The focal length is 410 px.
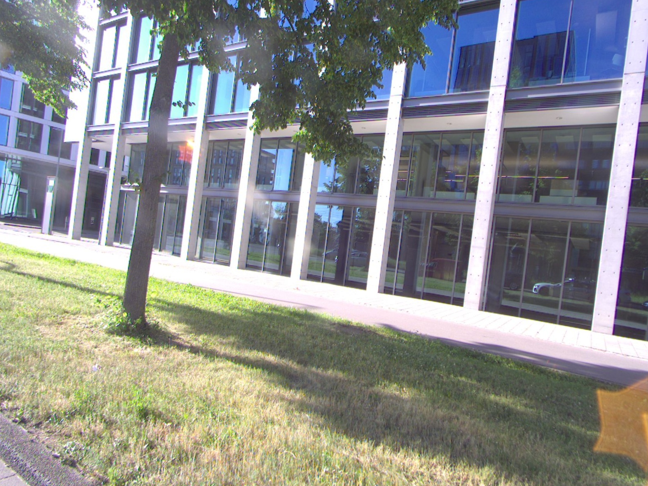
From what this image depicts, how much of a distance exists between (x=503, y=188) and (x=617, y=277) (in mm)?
6173

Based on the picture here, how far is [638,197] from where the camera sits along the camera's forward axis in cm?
2186

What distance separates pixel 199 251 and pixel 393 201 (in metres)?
15.7

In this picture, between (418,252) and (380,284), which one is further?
(418,252)

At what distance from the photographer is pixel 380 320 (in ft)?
31.5

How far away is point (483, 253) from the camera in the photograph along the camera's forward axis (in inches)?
519

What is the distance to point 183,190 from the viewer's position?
2512 centimetres

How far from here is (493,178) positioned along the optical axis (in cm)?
1323

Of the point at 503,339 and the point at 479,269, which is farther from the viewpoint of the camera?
the point at 479,269

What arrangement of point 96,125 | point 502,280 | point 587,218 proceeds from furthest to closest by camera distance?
point 96,125
point 502,280
point 587,218

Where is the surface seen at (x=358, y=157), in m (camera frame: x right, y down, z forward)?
(0.52, -1.22, 6.03)

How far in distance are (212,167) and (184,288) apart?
1750cm

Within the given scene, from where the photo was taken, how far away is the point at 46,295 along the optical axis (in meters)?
7.36

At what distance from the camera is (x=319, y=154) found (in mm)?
6968

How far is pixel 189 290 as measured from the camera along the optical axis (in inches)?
425

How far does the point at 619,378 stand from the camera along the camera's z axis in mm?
6540

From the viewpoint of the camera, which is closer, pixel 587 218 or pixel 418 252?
pixel 587 218

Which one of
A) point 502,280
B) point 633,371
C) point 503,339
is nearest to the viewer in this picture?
point 633,371

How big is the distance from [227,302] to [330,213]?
10128 mm

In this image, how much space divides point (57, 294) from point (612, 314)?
13.5m

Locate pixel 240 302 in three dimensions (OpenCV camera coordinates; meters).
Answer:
(-1.99, 1.38, 9.86)

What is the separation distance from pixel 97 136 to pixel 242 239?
15227mm

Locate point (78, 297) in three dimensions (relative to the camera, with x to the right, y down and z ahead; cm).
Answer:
(-437, 95, 750)
